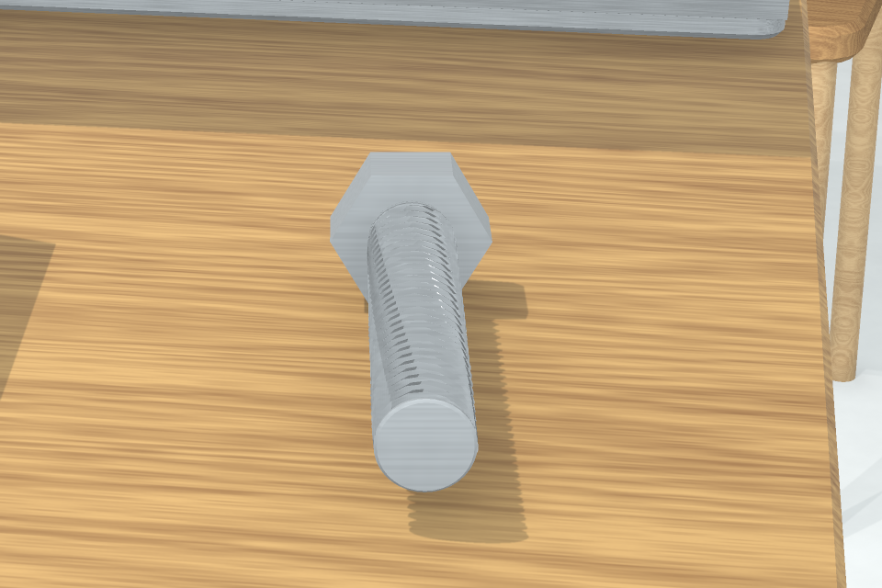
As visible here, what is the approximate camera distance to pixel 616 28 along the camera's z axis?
760 mm

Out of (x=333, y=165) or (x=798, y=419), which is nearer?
(x=798, y=419)

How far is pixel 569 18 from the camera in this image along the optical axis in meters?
0.760

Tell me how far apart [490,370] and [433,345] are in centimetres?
5.2

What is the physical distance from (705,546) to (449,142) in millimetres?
227

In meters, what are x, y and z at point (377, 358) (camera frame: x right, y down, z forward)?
(-0.012, 0.013, 0.491)

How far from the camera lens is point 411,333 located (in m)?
0.490

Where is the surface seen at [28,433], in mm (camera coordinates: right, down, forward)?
(-82, 28, 503)

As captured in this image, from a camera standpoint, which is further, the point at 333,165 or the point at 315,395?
the point at 333,165

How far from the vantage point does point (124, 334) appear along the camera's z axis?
54.9cm

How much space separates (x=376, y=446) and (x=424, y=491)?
13 millimetres

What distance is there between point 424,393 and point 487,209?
164mm

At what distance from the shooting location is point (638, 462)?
49.5 centimetres

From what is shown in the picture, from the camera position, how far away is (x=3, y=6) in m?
0.774

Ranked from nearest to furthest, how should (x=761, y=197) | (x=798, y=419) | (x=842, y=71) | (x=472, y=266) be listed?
1. (x=798, y=419)
2. (x=472, y=266)
3. (x=761, y=197)
4. (x=842, y=71)

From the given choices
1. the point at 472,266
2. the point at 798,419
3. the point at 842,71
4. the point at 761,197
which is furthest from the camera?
the point at 842,71

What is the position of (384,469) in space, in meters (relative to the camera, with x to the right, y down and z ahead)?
(-0.010, 0.032, 0.466)

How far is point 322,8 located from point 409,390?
1.038ft

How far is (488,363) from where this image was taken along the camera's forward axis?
0.538 metres

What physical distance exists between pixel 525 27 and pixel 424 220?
227 millimetres

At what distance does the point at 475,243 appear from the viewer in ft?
1.838

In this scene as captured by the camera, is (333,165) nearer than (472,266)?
No

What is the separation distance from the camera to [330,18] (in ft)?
2.514
